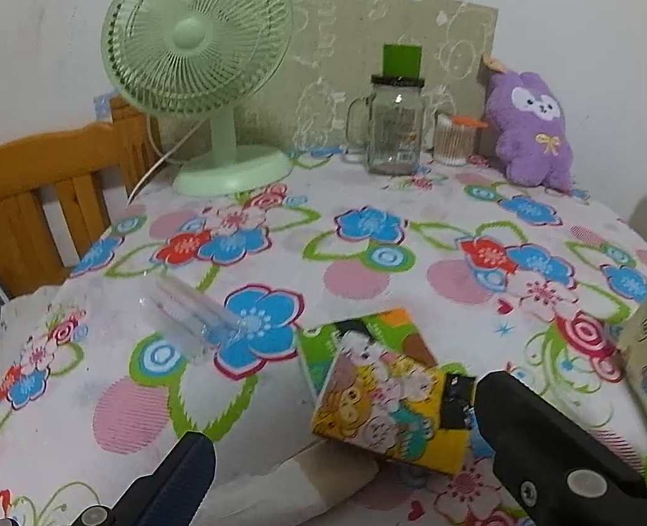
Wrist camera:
**Quick one: depth of point x=476, y=211? (in millimeters) No need to be exact. Answer in a sentence.**
It's roughly 424 mm from the lens.

**For this image, determine the depth of point x=151, y=190. (in millimeters) No need to be exact. Answer in a sentence.**
It's roughly 521 mm from the lens.

**Which one's further back, point x=402, y=496 or point x=178, y=378? Answer in a sentence.**
Point x=178, y=378 lies farther out.

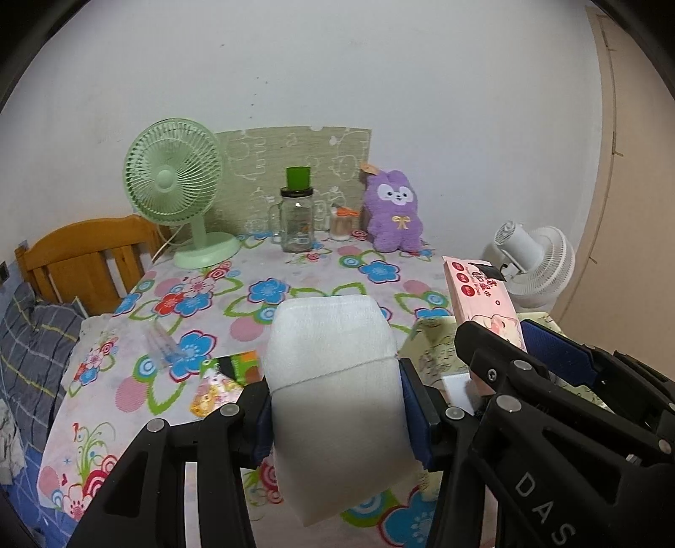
**Quick one: depth of point x=277, y=323? (in millimeters) No need to be exact. Answer in a sentence.**
It's roughly 98 mm from the lens.

**For this image, determine the depth of point x=163, y=359. (in millimeters) No need to be exact. Answer in a sentence.**
It's roughly 273 mm from the lens.

**Which one's further back, point x=194, y=322 or point x=430, y=305? Answer in a sentence.**
Point x=430, y=305 lies farther out.

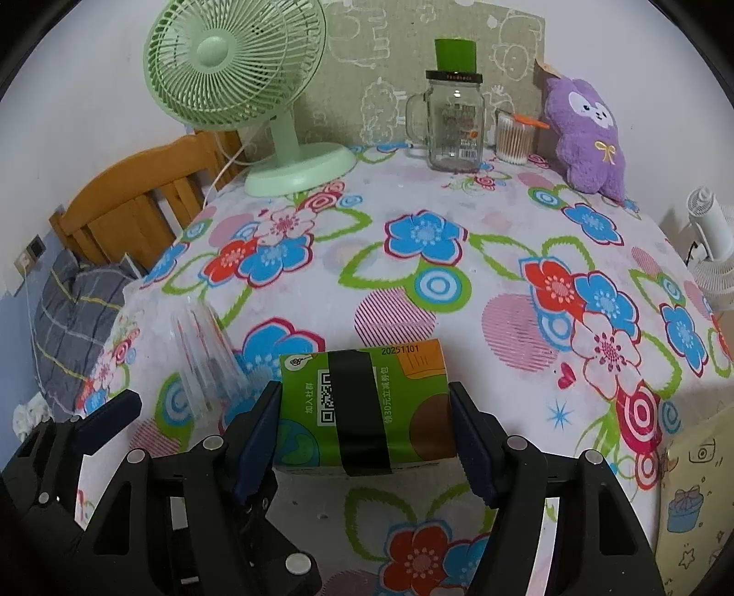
**Quick one: depth of point x=202, y=376? (in millimeters) No need to be exact. Answer in a sentence.**
It's roughly 161 mm from the lens.

**For this image, determine the depth of point x=437, y=398. (in millimeters) No need to be exact. Answer in a sentence.**
It's roughly 102 mm from the lens.

**Which one's further back, point x=408, y=168 or point x=422, y=144? Answer in a sentence.**
Point x=422, y=144 lies farther out.

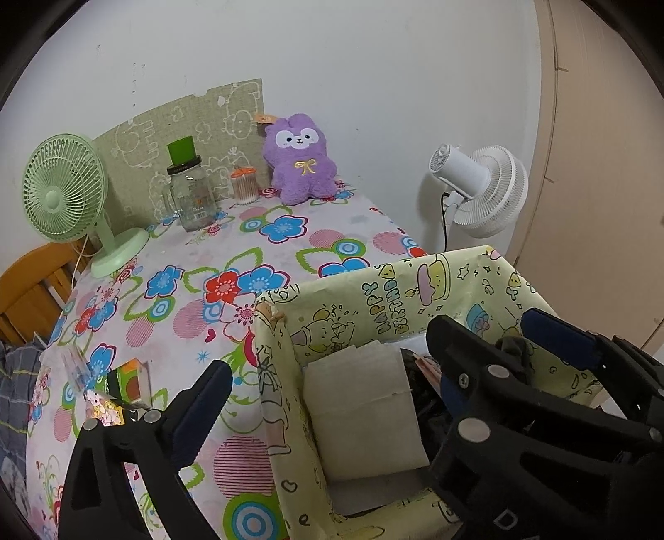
**Quick one: depth of point x=382, y=312? (in millimeters) No need to be exact. Answer in a sentence.**
It's roughly 190 mm from the lens.

**For this image, determine the depth of point x=321, y=427. (in millimeters) No need to be exact. Answer in a sentence.**
It's roughly 146 mm from the lens.

**Which one's further back, point x=206, y=360 or point x=512, y=351? Answer in a sentence.**
Point x=206, y=360 lies farther out.

